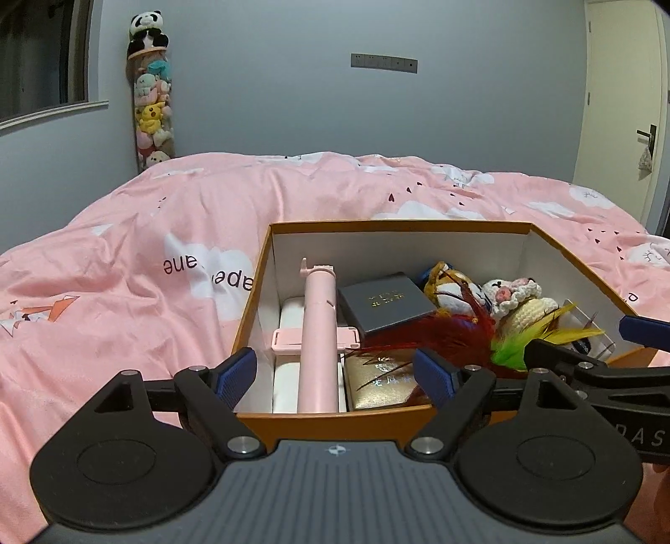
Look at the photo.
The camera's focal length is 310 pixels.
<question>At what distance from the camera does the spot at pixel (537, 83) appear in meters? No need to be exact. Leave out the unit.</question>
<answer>1.6</answer>
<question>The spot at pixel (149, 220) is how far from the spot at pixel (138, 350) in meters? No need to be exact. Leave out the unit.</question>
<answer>0.2</answer>
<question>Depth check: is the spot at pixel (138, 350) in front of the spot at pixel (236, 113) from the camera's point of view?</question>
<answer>yes</answer>
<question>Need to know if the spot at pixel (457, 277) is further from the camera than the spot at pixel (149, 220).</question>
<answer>no</answer>
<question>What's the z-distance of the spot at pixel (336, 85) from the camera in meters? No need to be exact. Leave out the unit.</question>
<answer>1.7</answer>
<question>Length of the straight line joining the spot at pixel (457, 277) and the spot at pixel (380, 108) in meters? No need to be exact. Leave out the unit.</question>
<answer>1.8</answer>
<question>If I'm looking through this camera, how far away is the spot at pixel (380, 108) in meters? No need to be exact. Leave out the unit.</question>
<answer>1.7</answer>
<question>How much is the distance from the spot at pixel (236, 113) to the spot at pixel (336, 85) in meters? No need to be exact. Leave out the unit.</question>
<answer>0.7</answer>
